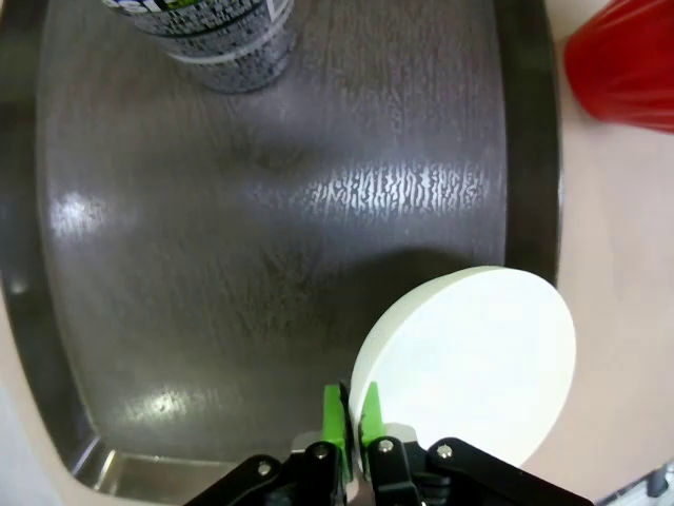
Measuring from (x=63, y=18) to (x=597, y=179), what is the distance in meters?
0.322

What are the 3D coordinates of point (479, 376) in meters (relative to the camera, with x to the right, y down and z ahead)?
(0.059, 0.048, 0.145)

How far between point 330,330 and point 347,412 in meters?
0.069

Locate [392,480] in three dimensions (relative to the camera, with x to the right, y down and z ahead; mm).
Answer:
(13, 54, 82)

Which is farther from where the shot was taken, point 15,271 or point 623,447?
point 623,447

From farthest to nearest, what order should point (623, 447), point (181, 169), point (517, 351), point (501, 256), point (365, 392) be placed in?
point (623, 447) → point (501, 256) → point (181, 169) → point (517, 351) → point (365, 392)

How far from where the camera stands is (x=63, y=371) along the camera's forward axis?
177 millimetres

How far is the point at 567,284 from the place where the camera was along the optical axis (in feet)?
0.658

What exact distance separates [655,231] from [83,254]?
0.356m

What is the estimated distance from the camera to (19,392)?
0.183 meters

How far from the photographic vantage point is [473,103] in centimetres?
17.1

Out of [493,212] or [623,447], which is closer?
[493,212]

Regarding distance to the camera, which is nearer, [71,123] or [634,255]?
[71,123]

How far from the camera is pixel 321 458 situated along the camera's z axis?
9.8 centimetres

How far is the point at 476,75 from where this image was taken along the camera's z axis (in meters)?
0.168

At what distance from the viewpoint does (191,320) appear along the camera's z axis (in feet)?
0.594

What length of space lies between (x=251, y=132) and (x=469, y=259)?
12.3 cm

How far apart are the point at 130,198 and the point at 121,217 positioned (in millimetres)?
11

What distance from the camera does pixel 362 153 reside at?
17.1 centimetres

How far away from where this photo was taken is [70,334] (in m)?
0.177

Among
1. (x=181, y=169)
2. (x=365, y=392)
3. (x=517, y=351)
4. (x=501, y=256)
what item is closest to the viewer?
(x=365, y=392)

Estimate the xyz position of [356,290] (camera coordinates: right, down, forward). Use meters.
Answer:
(0.010, 0.015, 0.185)

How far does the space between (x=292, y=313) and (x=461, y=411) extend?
0.092 m
